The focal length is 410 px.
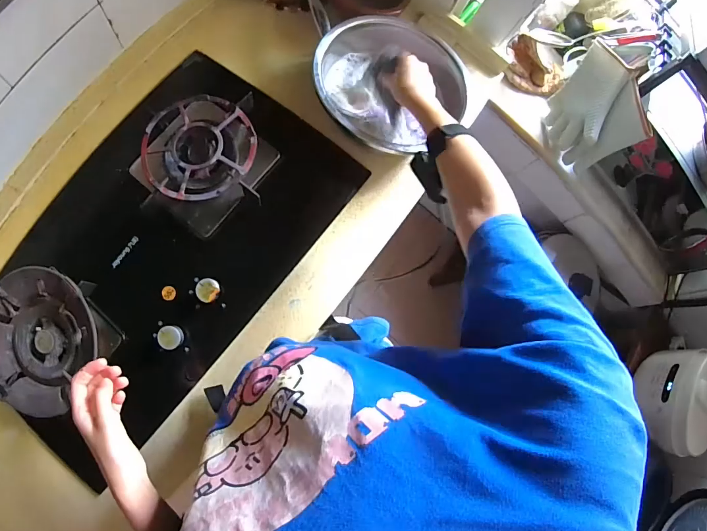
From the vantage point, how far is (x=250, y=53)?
2.338 ft

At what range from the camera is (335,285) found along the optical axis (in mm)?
660

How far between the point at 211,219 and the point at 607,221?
0.965 m

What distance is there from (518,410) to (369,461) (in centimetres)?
9.5

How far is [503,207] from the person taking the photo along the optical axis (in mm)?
377

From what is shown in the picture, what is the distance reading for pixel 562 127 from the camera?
0.820 metres

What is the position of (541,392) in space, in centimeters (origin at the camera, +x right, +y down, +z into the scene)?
(11.2, 7.1, 20.9)

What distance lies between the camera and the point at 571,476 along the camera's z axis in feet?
0.541

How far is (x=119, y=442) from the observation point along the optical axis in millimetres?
332

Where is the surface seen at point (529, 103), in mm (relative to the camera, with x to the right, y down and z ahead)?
(467, -402, 910)

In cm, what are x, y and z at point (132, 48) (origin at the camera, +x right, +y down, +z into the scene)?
(-39.9, -41.7, 60.1)

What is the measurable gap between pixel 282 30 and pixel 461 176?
56.9 cm

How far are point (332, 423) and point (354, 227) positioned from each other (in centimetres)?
44.0

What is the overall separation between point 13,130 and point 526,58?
1.152 m

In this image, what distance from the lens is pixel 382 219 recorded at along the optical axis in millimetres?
685

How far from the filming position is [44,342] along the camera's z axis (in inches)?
19.78

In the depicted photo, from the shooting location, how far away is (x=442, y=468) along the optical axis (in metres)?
0.206
